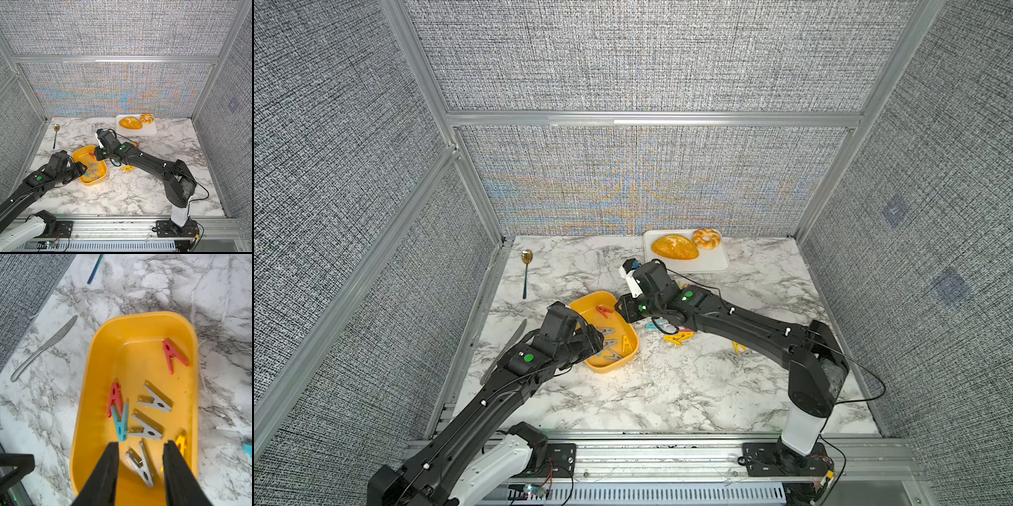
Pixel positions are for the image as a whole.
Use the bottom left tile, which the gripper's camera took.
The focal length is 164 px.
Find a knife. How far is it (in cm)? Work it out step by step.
Pixel: (44, 347)
Endpoints: (10, 380), (76, 319)
Size in the image = sqrt((76 - 10)**2 + (380 - 319)**2) = 90 px
Actual size ~ 22.2 cm
Distance from the camera = focal length * actual size / size in the image = 164 * 22.2 / 90 = 40.5 cm
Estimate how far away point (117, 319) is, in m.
0.255
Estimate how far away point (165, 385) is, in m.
0.266
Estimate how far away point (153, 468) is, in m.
0.241
